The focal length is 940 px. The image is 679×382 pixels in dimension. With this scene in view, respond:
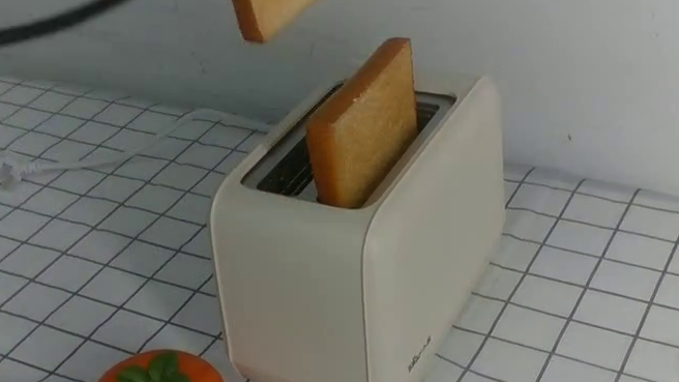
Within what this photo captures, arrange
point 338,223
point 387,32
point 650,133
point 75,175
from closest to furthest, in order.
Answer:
point 338,223
point 650,133
point 387,32
point 75,175

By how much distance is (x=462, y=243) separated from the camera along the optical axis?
650mm

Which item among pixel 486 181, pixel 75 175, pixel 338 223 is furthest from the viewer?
pixel 75 175

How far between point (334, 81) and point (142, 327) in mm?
245

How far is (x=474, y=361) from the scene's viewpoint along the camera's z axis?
2.186ft

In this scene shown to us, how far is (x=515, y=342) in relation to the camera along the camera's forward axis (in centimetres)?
67.9

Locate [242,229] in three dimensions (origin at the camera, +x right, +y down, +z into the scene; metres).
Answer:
(-0.057, 0.023, 0.551)

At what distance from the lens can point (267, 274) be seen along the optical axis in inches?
22.03

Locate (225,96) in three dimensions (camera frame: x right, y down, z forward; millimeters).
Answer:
(-123, -101, 1016)

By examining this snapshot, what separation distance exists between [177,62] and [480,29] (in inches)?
14.34

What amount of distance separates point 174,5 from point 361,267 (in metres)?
0.547

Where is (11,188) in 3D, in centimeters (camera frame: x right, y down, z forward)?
(-32.7, -0.2, 93.9)

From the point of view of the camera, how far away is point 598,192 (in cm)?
82.7

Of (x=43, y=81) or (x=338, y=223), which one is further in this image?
(x=43, y=81)

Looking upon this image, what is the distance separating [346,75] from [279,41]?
29.4 centimetres

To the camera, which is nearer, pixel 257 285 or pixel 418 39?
pixel 257 285

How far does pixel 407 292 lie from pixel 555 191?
0.317m

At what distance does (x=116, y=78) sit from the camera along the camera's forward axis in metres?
1.090

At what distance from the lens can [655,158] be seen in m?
0.792

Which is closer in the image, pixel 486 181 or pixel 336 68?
pixel 486 181

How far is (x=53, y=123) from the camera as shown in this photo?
1.051m

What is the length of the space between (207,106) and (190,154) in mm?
101

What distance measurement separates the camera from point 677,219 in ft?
2.564
